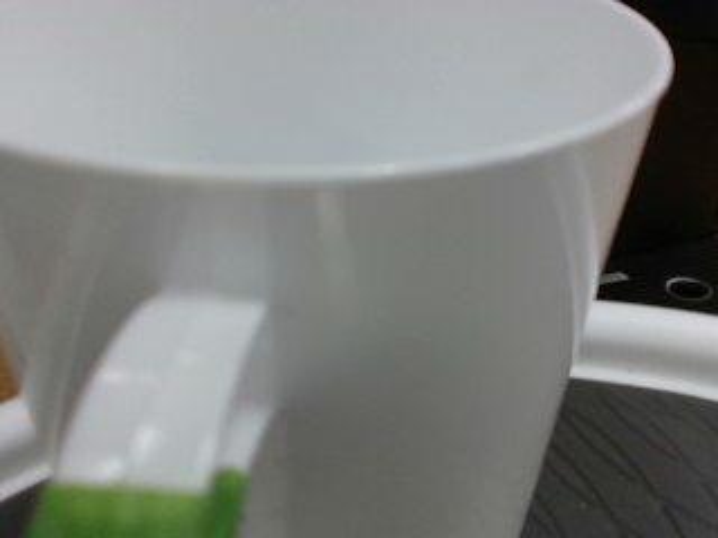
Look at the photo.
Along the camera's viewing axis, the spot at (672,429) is 0.14 m out.
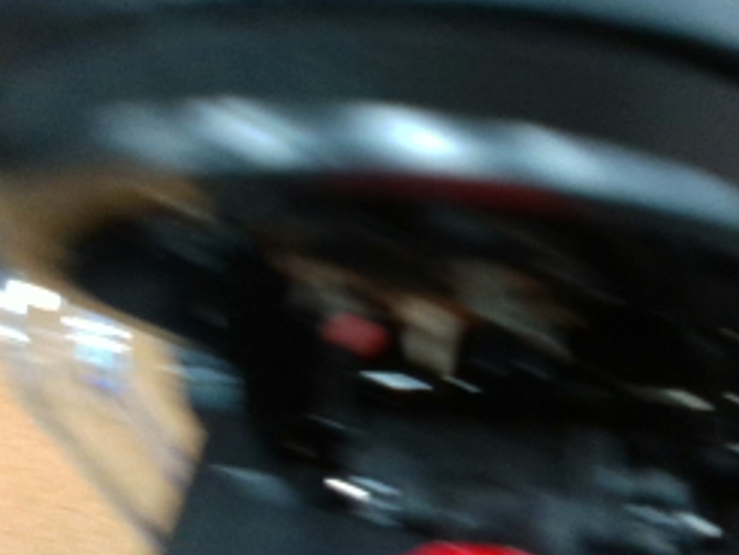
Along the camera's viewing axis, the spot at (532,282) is 0.10 m out.
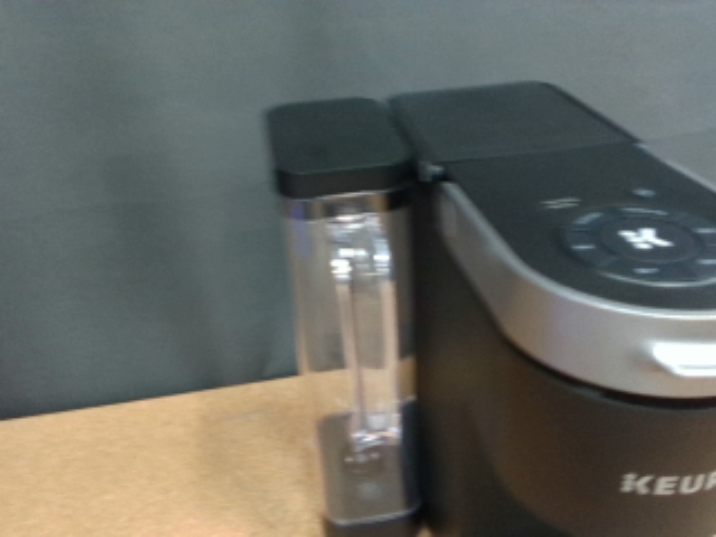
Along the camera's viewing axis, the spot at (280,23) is 0.56 m out.
